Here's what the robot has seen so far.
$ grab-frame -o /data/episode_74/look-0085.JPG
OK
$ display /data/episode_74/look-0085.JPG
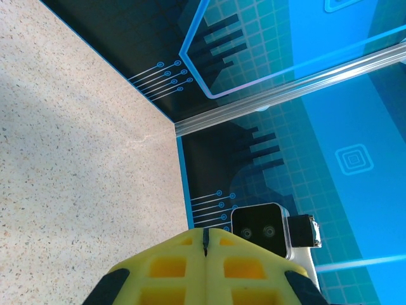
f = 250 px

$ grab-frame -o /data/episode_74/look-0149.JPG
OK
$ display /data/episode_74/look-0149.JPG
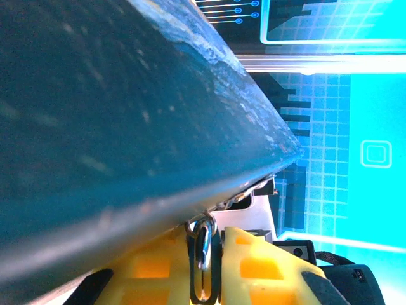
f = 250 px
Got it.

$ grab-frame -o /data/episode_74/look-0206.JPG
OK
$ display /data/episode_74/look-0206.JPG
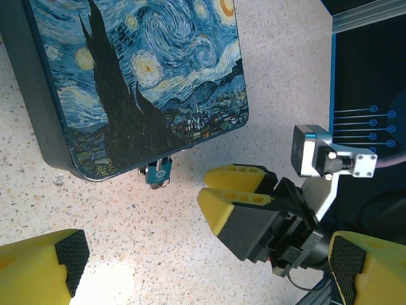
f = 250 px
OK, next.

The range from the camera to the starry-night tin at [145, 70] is 0.16 m.
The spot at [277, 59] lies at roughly 0.44 m from the camera.
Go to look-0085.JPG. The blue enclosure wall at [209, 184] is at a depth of 0.78 m.
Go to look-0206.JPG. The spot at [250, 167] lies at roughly 0.27 m from the camera.
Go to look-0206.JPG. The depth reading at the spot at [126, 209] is 0.24 m.
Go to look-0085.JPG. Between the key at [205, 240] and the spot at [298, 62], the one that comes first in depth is the key at [205, 240].
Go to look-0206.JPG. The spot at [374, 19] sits 0.64 m from the camera.
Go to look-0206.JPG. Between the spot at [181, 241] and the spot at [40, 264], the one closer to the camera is the spot at [40, 264].
